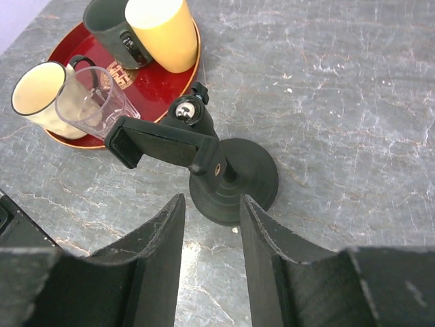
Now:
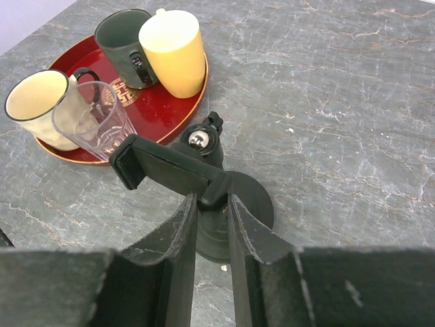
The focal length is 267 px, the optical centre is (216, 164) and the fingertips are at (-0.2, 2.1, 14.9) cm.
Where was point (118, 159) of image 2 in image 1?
[112, 141]
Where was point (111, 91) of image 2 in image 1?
[107, 75]
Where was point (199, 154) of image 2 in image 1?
[187, 124]
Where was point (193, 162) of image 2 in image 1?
[180, 132]
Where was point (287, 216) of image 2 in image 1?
[291, 175]
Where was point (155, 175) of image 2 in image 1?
[150, 151]
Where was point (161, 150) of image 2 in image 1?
[150, 127]
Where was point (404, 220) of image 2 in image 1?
[409, 166]
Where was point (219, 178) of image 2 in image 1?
[206, 143]
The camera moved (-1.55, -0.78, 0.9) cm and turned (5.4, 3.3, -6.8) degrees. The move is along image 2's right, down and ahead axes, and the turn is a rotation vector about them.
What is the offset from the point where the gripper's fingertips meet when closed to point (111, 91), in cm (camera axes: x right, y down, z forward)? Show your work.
Same point in image 1: (107, 75)
Lens distortion: small
Without the rotation = (107, 75) rotated by (-5.4, -3.3, 6.8) degrees = (102, 87)
Shift in x = 102 - 111 = -9 px, too small to triangulate
Depth ~ 32.7 cm
Right of the camera = (x - centre x) * depth / focal length = (111 - 216) * 32.7 / 267 = -12.9 cm
Down from the camera = (y - centre y) * depth / focal length = (91 - 164) * 32.7 / 267 = -8.9 cm
Offset = (right, down, depth) - fingertips = (-12.9, -8.9, 32.7) - (-0.2, 2.1, 14.9) = (-12.7, -11.0, 17.8) cm
Between the fingers? no
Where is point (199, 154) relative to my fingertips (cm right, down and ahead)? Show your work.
Same point in image 1: (187, 124)
Lens distortion: small
Without the rotation = (187, 124) rotated by (-5.4, -3.3, 6.8) degrees = (175, 145)
Shift in x = 175 - 199 = -24 px
Pixels from centre = 175 - 216 = -41 px
Depth = (focal length * move right - pixels from centre * move ahead) / shift = (267 * (-1.55) - (-41) * 0.9) / (-24) = (-413.85 - (-36.9)) / (-24) = -376.95 / (-24) = 15.7 cm
Right of the camera = (x - centre x) * depth / focal length = (199 - 216) * 15.7 / 267 = -1.0 cm
Down from the camera = (y - centre y) * depth / focal length = (154 - 164) * 15.7 / 267 = -0.6 cm
Offset = (right, down, depth) - fingertips = (-1.0, -0.6, 15.7) - (-0.2, 2.1, 14.9) = (-0.8, -2.7, 0.8) cm
Between the fingers? no
